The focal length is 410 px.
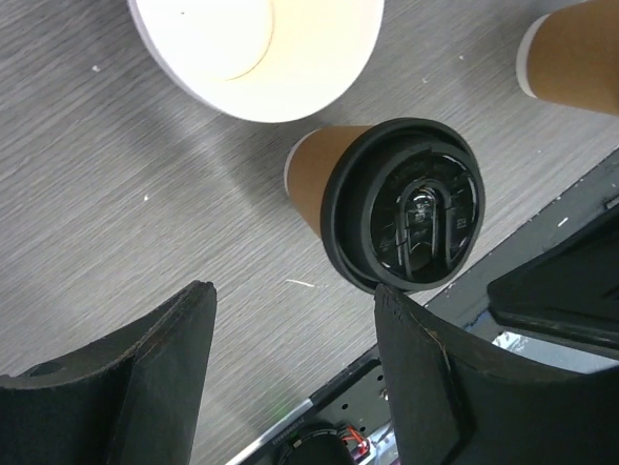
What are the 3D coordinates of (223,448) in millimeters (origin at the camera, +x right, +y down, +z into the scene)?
(-71, 178, 333)

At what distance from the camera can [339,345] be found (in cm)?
34.5

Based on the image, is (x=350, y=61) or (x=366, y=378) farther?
(x=366, y=378)

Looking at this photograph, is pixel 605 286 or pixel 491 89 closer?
pixel 605 286

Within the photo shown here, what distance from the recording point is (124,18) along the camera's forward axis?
0.690ft

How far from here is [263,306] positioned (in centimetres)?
30.2

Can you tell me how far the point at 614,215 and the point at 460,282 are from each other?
0.827ft

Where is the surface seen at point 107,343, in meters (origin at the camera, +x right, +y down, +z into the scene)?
(-0.044, 0.024, 0.087)

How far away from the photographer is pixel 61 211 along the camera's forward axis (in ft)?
0.745

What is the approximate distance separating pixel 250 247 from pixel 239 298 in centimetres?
3.8

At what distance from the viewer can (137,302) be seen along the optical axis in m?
0.262

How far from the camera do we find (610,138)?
0.396 m

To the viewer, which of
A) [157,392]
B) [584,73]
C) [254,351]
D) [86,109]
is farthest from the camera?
[254,351]

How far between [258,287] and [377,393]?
0.169 meters

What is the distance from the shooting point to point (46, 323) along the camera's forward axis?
0.798ft

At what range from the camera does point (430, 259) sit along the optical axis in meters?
0.203

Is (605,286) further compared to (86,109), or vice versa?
(86,109)

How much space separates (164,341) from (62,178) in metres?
0.173

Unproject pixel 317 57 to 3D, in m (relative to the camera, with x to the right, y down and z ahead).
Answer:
(0.004, -0.076, 0.180)

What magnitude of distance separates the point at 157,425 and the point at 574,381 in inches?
3.17

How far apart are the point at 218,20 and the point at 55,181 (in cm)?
12.2

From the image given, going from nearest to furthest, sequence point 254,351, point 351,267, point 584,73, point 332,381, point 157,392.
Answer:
point 157,392, point 351,267, point 584,73, point 254,351, point 332,381

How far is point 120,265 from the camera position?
250 millimetres
